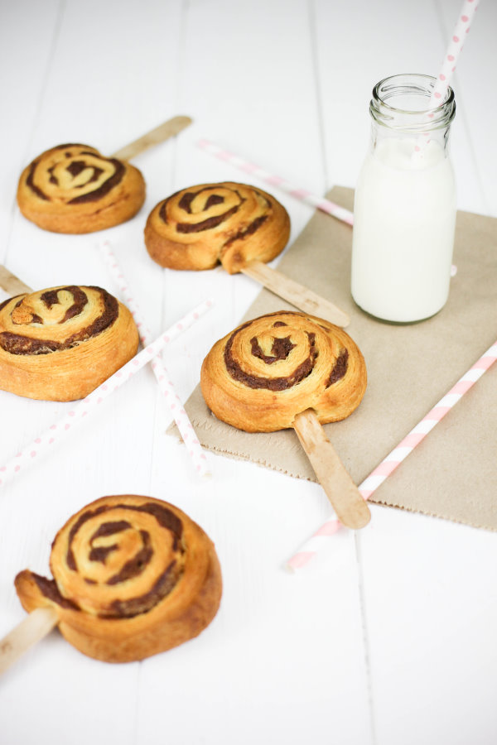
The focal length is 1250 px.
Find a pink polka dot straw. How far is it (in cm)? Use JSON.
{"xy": [159, 367], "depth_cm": 66.6}
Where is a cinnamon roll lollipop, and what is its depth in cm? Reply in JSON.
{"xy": [291, 391], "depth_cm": 61.3}
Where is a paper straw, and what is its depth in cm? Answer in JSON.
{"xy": [287, 186], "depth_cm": 80.2}
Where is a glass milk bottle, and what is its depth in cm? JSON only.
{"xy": [406, 204], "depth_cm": 63.5}
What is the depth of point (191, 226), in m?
0.719
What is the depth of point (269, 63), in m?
0.956
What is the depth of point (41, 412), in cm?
65.5
